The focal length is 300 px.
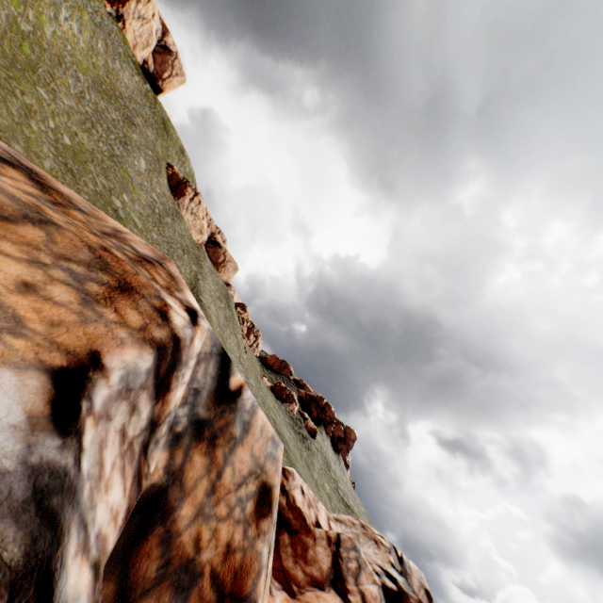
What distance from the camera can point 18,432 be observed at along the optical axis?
1.67 meters

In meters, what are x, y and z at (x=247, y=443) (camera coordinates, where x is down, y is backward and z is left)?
(2.38, -5.05, 0.91)

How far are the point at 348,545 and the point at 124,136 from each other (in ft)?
158

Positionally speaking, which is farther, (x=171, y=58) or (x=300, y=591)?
(x=171, y=58)

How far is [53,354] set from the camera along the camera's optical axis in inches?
84.4

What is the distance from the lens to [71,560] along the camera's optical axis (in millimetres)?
1727

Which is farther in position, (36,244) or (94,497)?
(36,244)

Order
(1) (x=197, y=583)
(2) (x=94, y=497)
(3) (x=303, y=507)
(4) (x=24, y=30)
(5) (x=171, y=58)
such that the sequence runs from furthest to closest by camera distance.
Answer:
(5) (x=171, y=58)
(4) (x=24, y=30)
(3) (x=303, y=507)
(1) (x=197, y=583)
(2) (x=94, y=497)

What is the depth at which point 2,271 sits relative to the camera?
2.27 meters

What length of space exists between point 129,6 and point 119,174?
5030cm

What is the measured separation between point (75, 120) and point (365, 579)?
39453mm

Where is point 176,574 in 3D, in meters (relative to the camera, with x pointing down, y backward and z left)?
(3.22, -3.56, 1.47)

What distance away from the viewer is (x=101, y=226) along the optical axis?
4.09m

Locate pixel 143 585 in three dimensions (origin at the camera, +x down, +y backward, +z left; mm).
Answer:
(3092, -3281, 1718)

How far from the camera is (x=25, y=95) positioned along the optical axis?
21.1 m

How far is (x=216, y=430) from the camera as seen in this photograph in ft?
14.7

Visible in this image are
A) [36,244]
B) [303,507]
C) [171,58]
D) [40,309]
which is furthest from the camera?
[171,58]

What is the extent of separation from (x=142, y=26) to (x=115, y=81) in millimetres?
27030

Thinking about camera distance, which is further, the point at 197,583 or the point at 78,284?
the point at 197,583

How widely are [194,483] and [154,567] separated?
87 cm

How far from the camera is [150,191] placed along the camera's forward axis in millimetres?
42188

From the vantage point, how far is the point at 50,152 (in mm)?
21141

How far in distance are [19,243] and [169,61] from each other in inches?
3557
